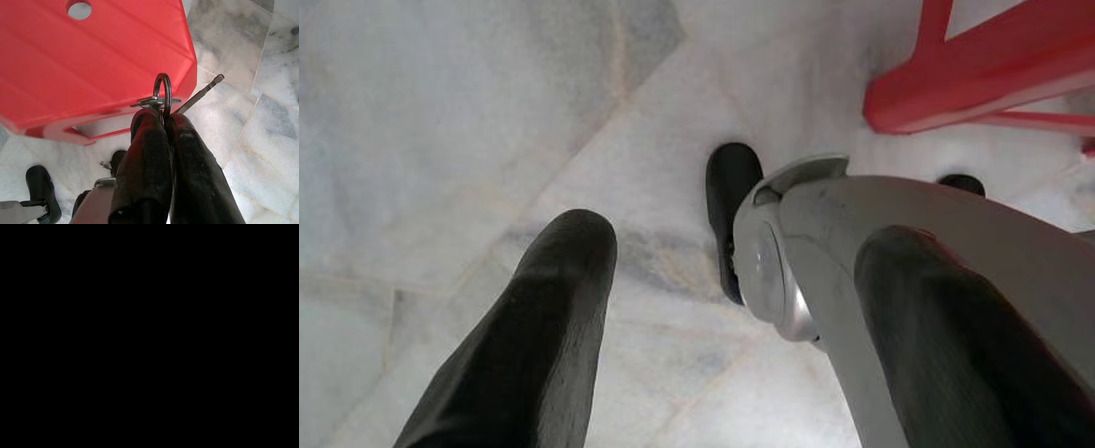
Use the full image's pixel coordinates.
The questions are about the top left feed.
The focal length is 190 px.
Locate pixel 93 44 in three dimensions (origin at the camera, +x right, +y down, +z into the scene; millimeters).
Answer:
(-71, -82, 245)

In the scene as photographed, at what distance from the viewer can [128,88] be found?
0.782 ft

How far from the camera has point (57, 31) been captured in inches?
9.68

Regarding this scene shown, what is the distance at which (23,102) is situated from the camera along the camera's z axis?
234 millimetres

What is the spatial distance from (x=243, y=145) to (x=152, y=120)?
0.69m

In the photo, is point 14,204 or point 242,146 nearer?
point 14,204

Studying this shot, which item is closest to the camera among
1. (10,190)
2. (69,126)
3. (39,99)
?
(39,99)

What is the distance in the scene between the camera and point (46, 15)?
24.8cm

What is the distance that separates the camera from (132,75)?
0.24 metres

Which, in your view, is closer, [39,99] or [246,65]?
[39,99]

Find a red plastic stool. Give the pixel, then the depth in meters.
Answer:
(93, 60), 0.242 meters

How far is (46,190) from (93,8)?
0.57 meters

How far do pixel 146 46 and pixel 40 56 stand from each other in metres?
0.14

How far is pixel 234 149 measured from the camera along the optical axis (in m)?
0.67

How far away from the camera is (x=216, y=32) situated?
72.2cm

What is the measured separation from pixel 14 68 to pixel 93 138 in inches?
13.63

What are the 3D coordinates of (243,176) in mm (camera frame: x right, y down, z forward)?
(334, 242, 656)

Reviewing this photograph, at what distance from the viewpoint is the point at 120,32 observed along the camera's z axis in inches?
9.76
